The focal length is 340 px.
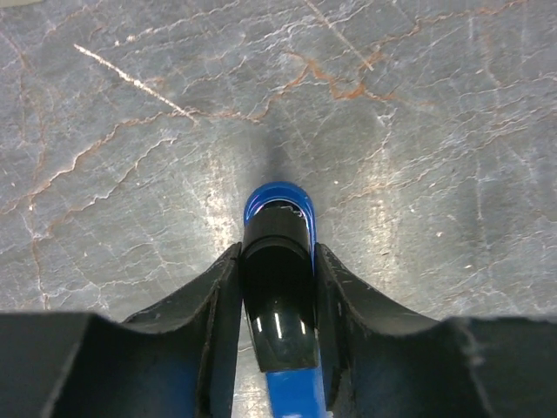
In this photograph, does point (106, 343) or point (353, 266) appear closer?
point (106, 343)

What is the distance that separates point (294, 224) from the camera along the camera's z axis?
137mm

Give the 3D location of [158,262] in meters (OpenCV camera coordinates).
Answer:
(-0.069, 0.029, 0.188)

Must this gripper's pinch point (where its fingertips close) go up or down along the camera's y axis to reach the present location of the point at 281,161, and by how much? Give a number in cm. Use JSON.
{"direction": "up", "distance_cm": 4.4}

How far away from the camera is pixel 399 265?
0.187 metres

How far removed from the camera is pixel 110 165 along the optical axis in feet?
0.576

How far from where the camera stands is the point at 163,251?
0.610ft

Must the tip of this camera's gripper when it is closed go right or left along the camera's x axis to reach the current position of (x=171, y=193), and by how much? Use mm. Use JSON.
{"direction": "left", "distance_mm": 57}

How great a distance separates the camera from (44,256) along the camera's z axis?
0.187 m

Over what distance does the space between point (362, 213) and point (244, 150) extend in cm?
7.0

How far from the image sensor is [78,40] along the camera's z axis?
0.162 m

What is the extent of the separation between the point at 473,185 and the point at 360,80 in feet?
0.263

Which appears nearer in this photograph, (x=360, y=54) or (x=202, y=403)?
(x=202, y=403)

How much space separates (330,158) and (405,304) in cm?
9.3

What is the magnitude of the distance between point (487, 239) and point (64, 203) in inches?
8.99

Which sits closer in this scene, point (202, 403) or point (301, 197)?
point (202, 403)

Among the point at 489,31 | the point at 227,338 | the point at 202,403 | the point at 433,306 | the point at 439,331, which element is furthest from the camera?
the point at 433,306

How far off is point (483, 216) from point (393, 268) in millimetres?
55

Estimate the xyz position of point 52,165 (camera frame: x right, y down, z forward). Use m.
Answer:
(-0.120, -0.023, 0.176)

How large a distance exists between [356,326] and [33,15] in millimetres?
199

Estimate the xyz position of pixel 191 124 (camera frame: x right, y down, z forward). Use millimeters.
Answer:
(-47, -43, 171)

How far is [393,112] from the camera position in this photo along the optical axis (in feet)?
0.554

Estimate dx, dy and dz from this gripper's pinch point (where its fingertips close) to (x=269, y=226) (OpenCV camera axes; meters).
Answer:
(-0.004, -0.013, -0.018)

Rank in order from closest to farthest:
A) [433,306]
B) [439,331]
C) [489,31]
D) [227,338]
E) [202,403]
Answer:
[439,331]
[202,403]
[227,338]
[489,31]
[433,306]

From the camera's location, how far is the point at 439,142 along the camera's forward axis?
0.564ft

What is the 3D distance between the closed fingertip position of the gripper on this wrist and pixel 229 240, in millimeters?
45

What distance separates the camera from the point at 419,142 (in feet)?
0.565
